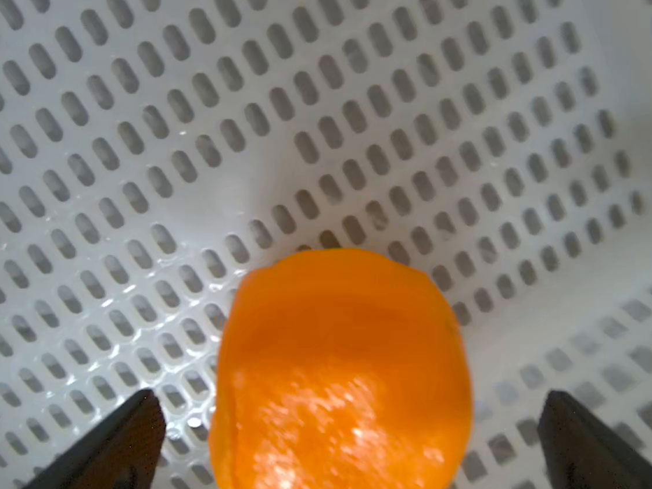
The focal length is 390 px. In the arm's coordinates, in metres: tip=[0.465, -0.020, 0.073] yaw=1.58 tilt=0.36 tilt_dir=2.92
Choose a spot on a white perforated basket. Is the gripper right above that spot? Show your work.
White perforated basket: at (544, 68)
Where the gripper would land: (340, 322)
Gap right in the picture ≈ 0.069 m
Gap up in the picture ≈ 0.084 m
Picture right, in the arm's axes = (cos(yaw), sin(yaw)) = (cos(1.58), sin(1.58)) = (-0.009, 1.000)
Picture up, in the arm's axes = (-sin(yaw), cos(yaw)) = (-1.000, -0.009)
Move = gap right * picture right + gap up * picture up = 0.069 * (-0.009, 1.000) + 0.084 * (-1.000, -0.009) = (-0.085, 0.068) m
Goal = tip + move = (0.465, -0.020) + (-0.085, 0.068) = (0.380, 0.048) m
Distance to move = sqrt((-0.085)^2 + 0.068^2) = 0.109 m
Lined up (within 0.02 m)? 0.109 >= 0.02, so no
